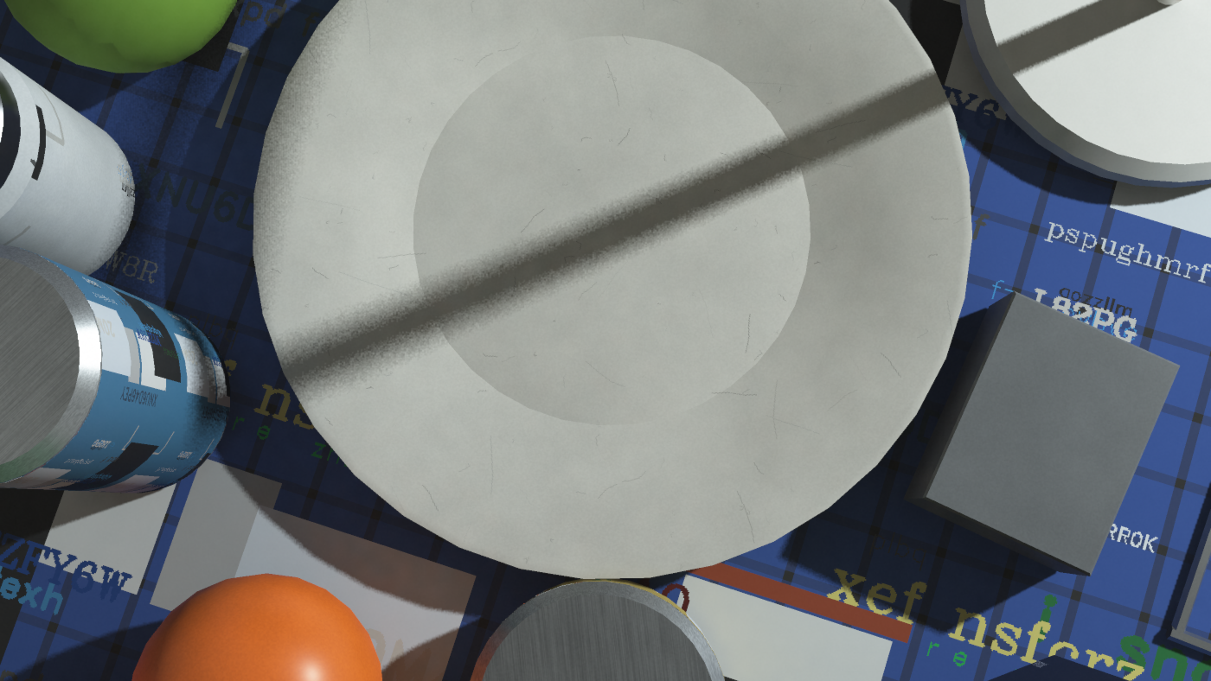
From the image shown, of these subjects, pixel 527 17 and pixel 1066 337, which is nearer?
pixel 1066 337

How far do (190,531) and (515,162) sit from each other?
0.571 ft

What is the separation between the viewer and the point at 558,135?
1.579ft

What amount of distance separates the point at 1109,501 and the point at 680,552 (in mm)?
139

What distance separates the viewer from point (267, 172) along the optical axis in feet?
1.518

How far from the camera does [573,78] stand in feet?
1.587

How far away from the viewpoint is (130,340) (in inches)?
15.08

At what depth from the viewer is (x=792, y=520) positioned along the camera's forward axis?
0.442m

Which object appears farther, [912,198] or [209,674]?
[912,198]

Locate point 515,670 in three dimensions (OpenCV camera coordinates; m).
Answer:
(-0.029, 0.106, 0.427)

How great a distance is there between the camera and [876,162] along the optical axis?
46.8cm

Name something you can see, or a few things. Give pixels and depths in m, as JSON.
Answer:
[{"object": "box", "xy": [1042, 434], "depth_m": 0.433}, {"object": "plate", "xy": [611, 264], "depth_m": 0.474}]

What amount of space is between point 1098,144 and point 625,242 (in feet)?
0.547

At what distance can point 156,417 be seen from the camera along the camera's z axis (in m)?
0.406

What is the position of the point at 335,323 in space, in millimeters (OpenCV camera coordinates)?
(-94, -6, 463)

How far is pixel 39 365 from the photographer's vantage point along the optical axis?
356 mm

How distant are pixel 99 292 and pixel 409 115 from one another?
14.2cm

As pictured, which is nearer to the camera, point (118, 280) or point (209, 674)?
point (209, 674)
